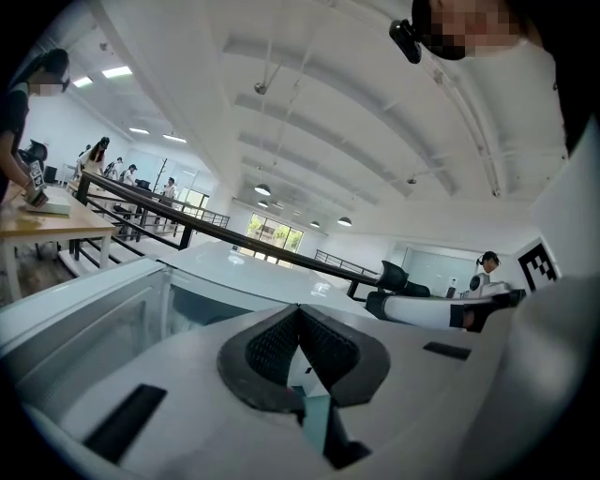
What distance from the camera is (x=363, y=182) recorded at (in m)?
4.466

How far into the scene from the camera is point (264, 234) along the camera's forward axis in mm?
6357

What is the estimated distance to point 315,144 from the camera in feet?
11.790

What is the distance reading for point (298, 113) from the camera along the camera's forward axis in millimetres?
2711

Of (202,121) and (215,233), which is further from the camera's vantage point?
(202,121)

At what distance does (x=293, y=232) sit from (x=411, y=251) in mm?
5392

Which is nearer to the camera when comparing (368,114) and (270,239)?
(368,114)

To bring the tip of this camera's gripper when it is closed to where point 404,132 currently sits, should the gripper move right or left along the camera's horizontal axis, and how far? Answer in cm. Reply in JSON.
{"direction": "right", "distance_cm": 211.5}

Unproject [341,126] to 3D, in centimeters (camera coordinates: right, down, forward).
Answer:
(98.6, -258.2, 270.2)

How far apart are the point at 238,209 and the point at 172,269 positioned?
258.31 inches

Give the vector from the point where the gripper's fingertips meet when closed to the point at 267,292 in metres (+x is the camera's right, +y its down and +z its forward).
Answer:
(-0.064, 0.043, 0.131)

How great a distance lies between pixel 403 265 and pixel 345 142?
5151 millimetres

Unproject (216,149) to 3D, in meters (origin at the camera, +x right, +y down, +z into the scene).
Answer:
(-2.280, -2.443, 3.221)

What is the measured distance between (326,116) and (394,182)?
9.209ft

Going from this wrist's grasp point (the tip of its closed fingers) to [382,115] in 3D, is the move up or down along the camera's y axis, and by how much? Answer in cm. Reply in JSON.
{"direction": "up", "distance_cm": 236.5}

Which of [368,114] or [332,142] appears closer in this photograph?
[368,114]

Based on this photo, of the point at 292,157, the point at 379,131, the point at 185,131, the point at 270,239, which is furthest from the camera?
the point at 270,239

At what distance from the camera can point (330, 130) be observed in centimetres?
296.5

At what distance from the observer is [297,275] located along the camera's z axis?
45.5 centimetres

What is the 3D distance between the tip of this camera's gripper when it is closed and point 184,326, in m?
0.379

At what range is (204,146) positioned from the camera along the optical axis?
271.2 centimetres

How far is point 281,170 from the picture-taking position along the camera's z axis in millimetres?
5362

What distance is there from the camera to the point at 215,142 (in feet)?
9.796

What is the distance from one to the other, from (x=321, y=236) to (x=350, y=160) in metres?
4.063

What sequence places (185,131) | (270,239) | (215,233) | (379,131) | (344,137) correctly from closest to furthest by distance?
(215,233)
(185,131)
(379,131)
(344,137)
(270,239)

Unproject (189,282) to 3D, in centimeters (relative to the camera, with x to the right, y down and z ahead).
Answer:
(-16.7, 6.9, 18.2)

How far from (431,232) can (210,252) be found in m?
6.328
